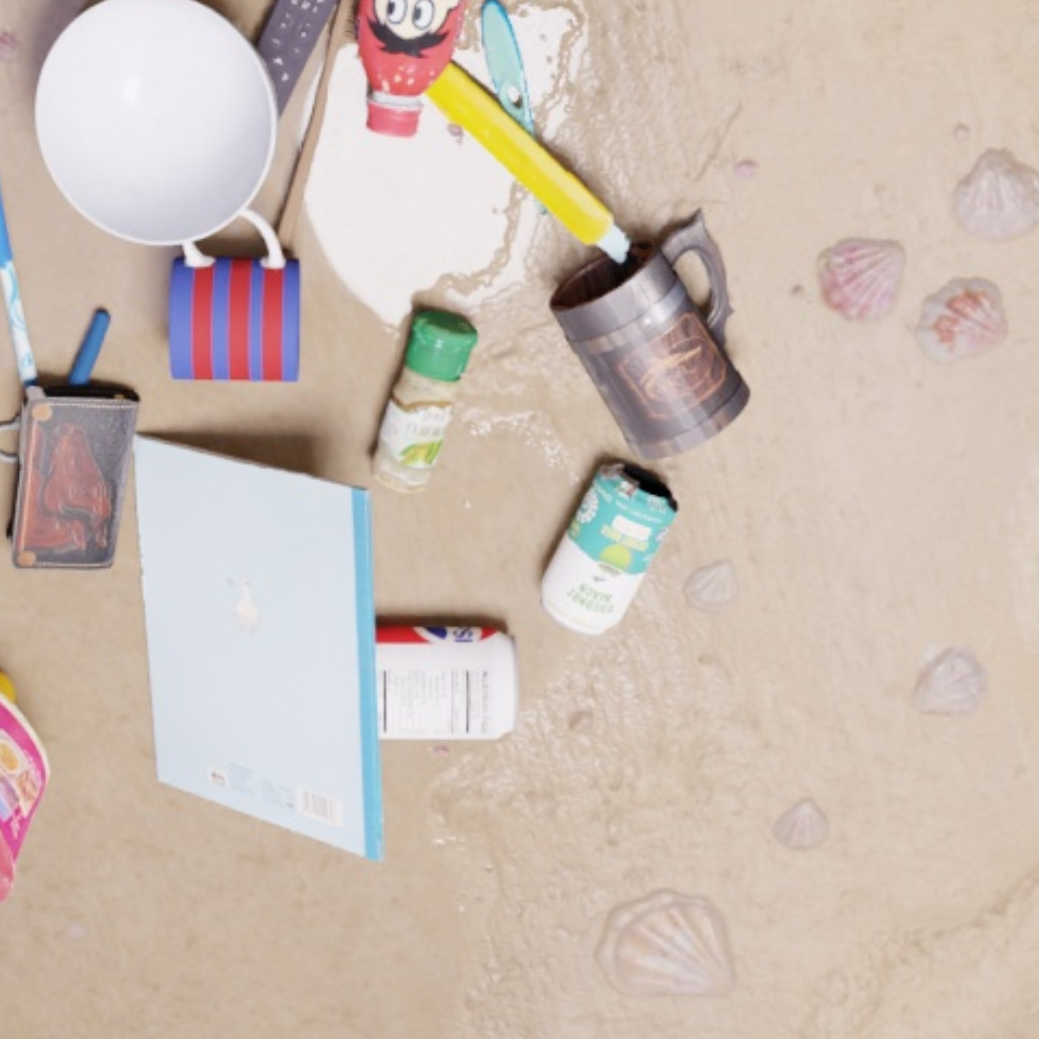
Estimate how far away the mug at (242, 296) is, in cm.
119.4
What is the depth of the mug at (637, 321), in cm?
119.6
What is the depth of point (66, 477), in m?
1.248
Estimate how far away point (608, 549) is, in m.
1.218
